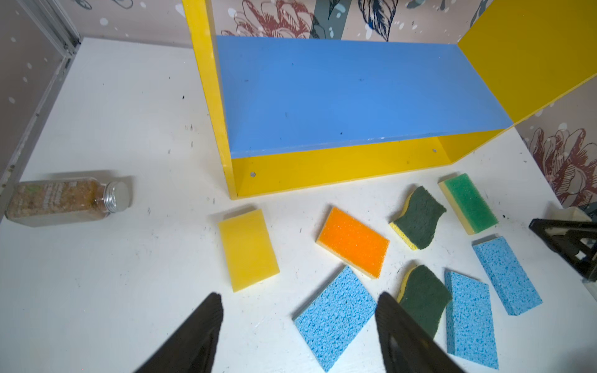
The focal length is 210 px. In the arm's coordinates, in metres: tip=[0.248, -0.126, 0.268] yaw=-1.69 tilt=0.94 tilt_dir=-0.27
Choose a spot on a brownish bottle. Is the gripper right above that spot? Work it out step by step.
Brownish bottle: pixel (64, 200)
Spot straight below the gripper: (262, 296)
Gap right in the image ≈ -0.270 m
Gap up in the image ≈ 0.111 m
Image right, in the arm's axes = (cos(yaw), sin(yaw)) = (cos(-1.69), sin(-1.69)) = (-0.119, -0.993)
Image up, in the arm's axes = (-sin(yaw), cos(yaw)) = (0.993, -0.119)
Move = gap right × image right + gap up × image up = -0.270 × (-0.119, -0.993) + 0.111 × (0.993, -0.119) = (0.142, 0.255) m
New position = tip + move = (0.248, -0.126) + (0.142, 0.255) = (0.390, 0.129) m
Distance to move = √(0.142² + 0.255²) = 0.292 m
Lined up (within 0.02 m)? 0.292 ≥ 0.02, so no
